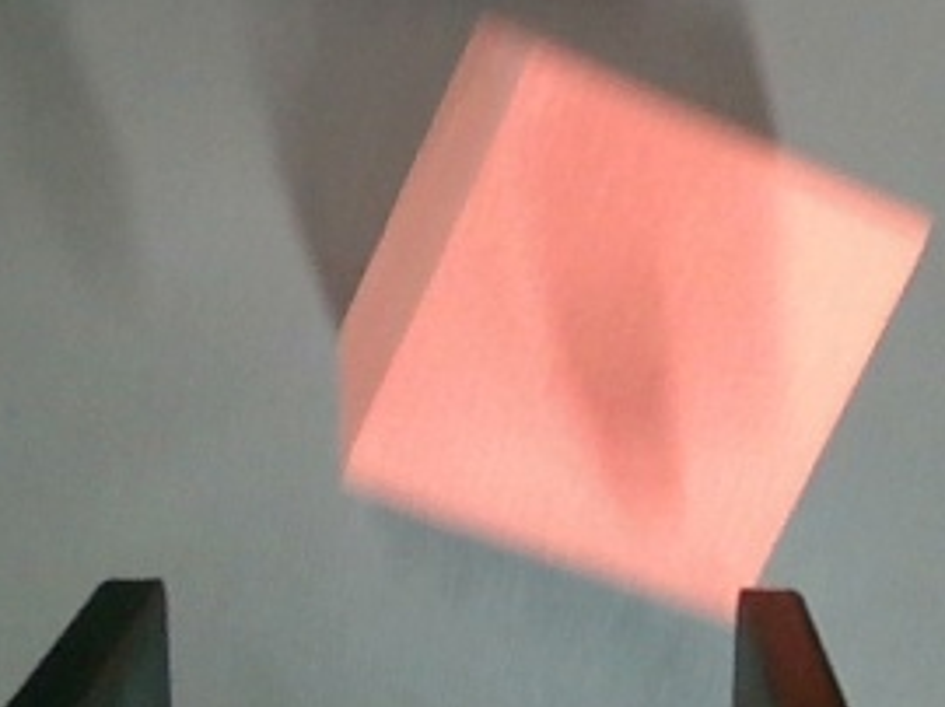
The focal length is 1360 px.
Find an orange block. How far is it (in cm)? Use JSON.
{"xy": [621, 309], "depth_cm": 17.6}
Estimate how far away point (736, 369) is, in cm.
18.1
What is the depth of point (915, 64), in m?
0.240
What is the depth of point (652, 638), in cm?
25.4
